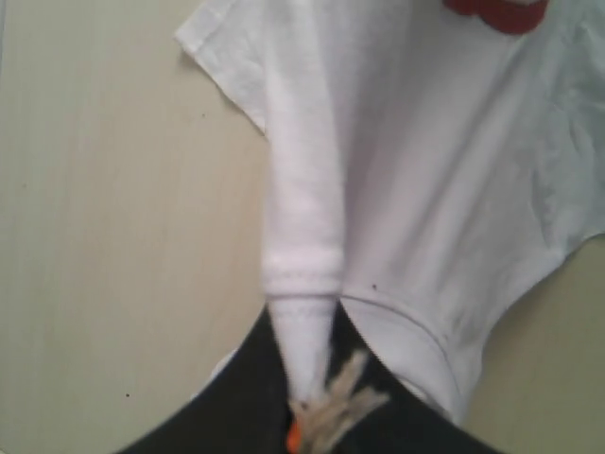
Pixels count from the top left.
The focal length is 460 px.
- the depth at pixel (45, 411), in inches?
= 19.3
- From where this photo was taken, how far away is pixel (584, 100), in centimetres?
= 27.3
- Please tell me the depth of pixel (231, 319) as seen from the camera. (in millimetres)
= 387
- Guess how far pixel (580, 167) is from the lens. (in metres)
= 0.279
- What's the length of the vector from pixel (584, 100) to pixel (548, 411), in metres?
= 0.196
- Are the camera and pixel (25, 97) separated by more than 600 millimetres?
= no
